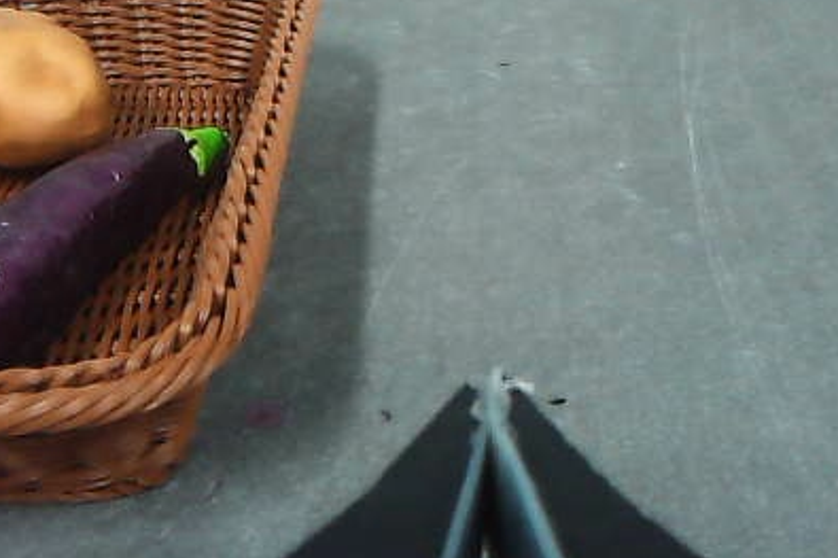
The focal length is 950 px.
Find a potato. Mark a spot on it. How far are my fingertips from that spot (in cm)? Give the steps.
Where the fingertips would meet: at (499, 404), depth ≈ 13.4 cm
Potato: at (1, 83), depth ≈ 33.4 cm
Ahead = object depth − fingertip depth = 33.4 − 13.4 = 20.0 cm
Right of the fingertips ≈ -17.3 cm
Down from the fingertips ≈ -7.3 cm
Straight-line distance = √(ahead² + right² + down²) = √(20.0² + (-17.3)² + (-7.3)²) = 27.4 cm
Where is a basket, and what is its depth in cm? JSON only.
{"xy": [198, 37], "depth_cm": 43.3}
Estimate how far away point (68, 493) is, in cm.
25.3
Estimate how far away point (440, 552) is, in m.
0.084
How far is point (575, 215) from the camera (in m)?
0.376
